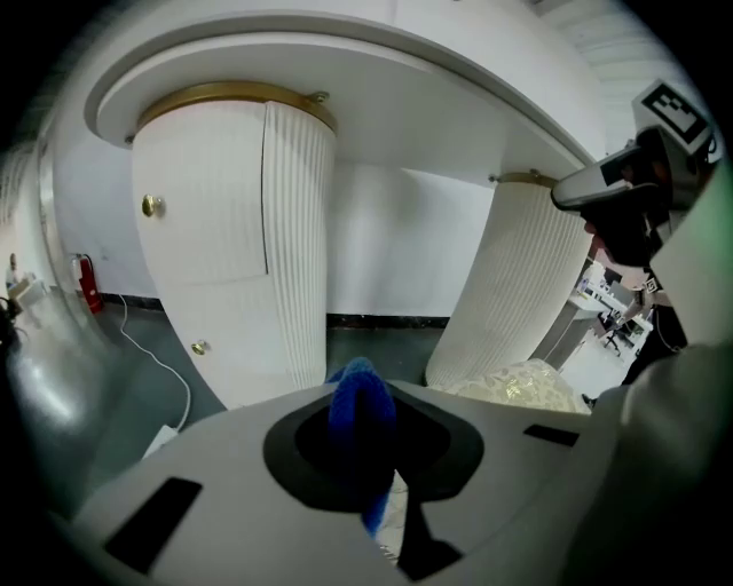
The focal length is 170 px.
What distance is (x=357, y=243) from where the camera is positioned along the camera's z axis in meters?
0.68

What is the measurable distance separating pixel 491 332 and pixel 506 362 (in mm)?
112

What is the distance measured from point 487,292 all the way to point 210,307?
559 mm

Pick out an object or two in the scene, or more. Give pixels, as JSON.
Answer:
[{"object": "cloth", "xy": [361, 413]}]

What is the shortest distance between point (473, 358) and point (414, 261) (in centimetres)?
46.7

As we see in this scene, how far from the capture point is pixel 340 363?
689 mm

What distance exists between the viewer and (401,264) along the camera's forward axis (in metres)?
0.75

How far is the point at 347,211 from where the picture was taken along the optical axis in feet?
2.00

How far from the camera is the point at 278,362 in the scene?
31.4cm

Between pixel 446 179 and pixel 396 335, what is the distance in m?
0.76

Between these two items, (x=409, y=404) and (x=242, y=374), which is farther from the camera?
(x=242, y=374)

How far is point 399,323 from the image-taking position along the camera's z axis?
3.006 feet

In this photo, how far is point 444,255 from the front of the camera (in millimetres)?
750

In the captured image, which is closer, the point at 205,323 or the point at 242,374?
the point at 205,323

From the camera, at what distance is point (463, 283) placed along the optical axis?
2.760 ft

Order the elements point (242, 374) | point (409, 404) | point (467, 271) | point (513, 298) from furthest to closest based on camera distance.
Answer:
point (467, 271), point (513, 298), point (242, 374), point (409, 404)

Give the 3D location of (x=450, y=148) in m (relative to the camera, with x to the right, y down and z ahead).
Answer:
(0.174, -0.302, 0.273)

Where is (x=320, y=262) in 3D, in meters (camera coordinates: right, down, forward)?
(-0.092, -0.063, 0.336)
